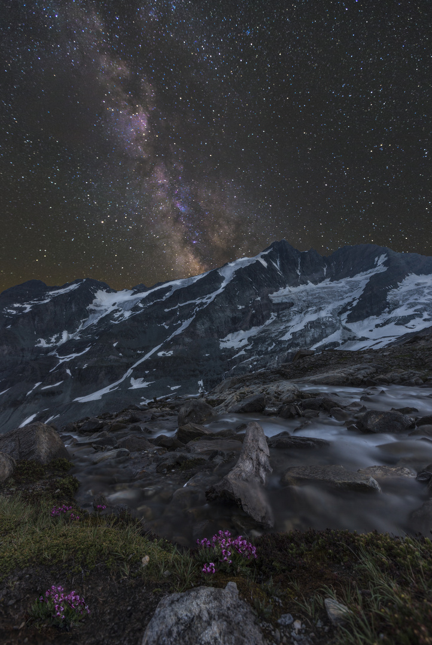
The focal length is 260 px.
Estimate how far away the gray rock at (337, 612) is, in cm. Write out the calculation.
Edge pixels: (324, 599), (342, 621)
True size ≈ 27.6 cm
Size in pixels = √((342 - 324)² + (621 - 599)²) = 28 px
Distance from the camera = focal length · true size / size in pixels = 260 · 27.6 / 28 = 256.3 cm
